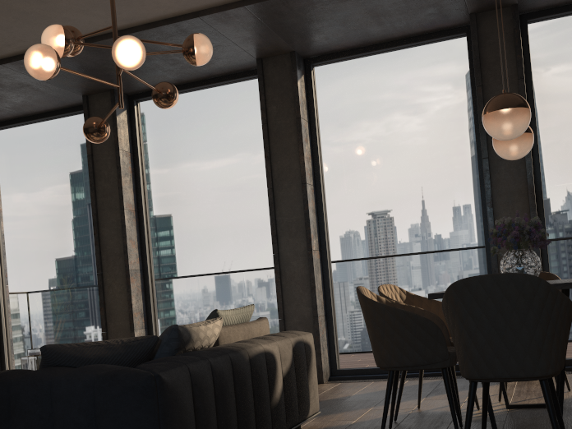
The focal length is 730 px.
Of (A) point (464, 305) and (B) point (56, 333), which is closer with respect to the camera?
(A) point (464, 305)

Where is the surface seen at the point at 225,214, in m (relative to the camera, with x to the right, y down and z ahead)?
(-0.59, 0.00, 7.17)

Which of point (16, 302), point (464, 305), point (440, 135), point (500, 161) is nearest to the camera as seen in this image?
point (464, 305)

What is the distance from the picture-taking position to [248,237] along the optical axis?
7.06 m

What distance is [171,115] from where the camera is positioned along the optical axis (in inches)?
293

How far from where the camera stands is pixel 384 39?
261 inches

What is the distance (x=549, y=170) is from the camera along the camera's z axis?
6178 mm

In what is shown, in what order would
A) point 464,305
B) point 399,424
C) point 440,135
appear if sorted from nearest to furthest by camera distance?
point 464,305, point 399,424, point 440,135

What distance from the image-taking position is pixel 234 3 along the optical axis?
5.66 m

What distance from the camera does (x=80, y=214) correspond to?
774 cm

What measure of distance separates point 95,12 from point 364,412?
3545 mm

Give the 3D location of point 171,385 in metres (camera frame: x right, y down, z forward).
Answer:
(-0.44, 0.65, 2.73)

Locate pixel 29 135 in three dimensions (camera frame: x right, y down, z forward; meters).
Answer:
(-2.80, -0.86, 8.04)

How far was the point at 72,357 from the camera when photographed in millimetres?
3046

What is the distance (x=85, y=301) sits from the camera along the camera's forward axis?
7.65 m

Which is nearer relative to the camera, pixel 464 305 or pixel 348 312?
pixel 464 305

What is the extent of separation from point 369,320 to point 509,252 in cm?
90

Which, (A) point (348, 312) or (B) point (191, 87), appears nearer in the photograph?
(A) point (348, 312)

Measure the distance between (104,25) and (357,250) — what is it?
9.43 ft

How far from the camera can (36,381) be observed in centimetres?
285

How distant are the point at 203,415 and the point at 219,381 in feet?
0.74

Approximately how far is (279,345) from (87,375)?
4.43ft

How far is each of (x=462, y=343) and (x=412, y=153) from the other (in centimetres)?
370
